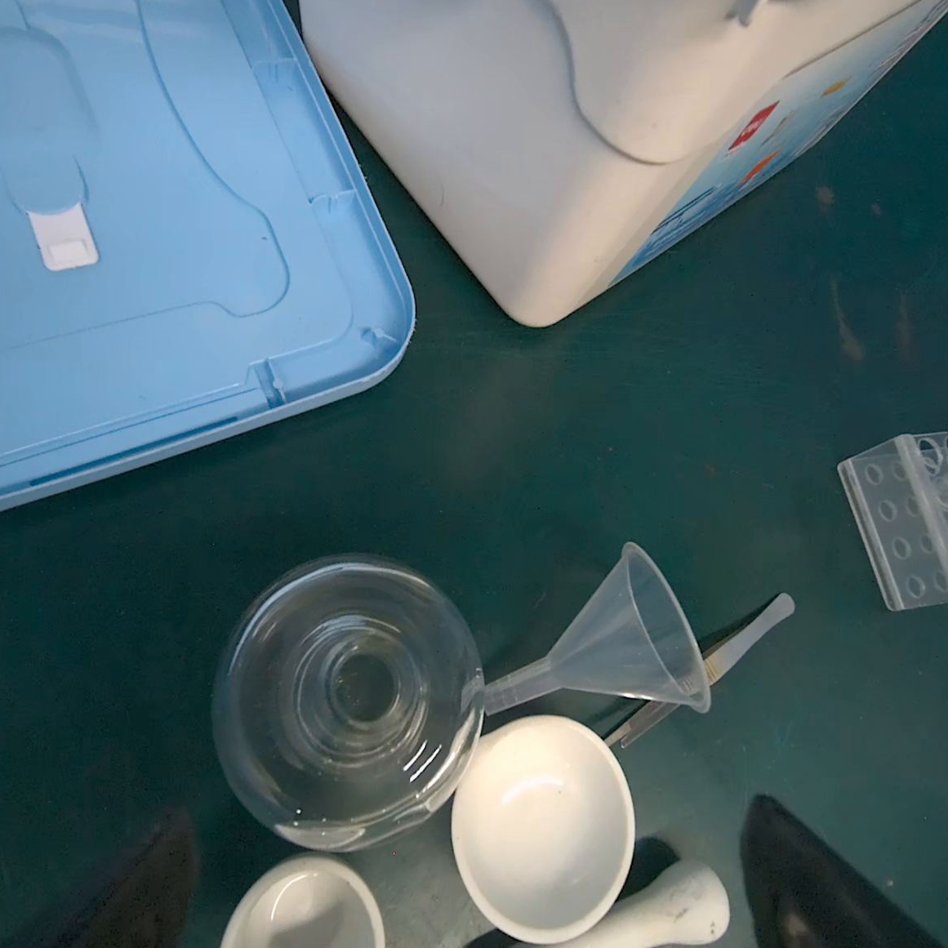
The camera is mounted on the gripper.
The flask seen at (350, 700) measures 75 mm across.
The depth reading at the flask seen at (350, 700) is 147 mm.
